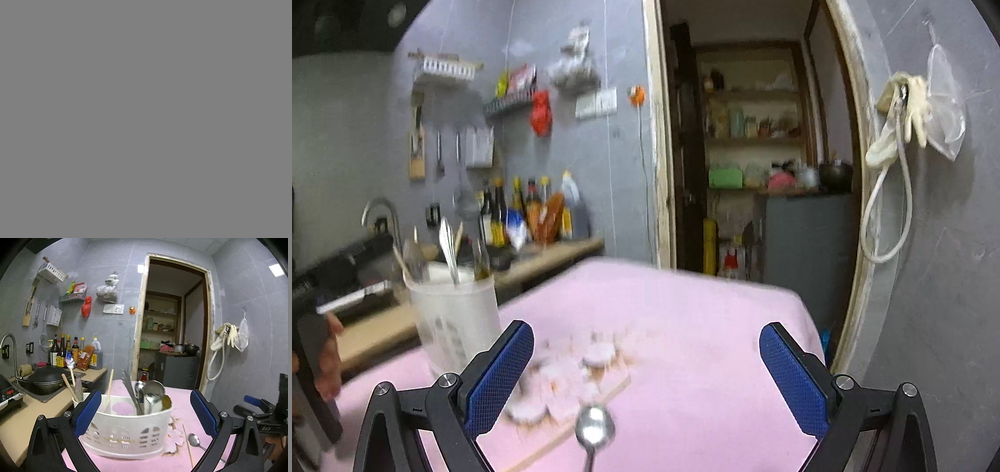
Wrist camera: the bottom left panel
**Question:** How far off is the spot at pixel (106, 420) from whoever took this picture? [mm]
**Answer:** 144

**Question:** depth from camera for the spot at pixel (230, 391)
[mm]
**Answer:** 721

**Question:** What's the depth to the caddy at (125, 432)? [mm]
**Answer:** 149

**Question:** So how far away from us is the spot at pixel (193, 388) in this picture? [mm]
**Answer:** 1384

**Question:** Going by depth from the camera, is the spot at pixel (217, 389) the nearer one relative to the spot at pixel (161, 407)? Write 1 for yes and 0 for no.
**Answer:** 0

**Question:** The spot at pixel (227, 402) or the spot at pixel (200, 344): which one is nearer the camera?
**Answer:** spot at pixel (227, 402)

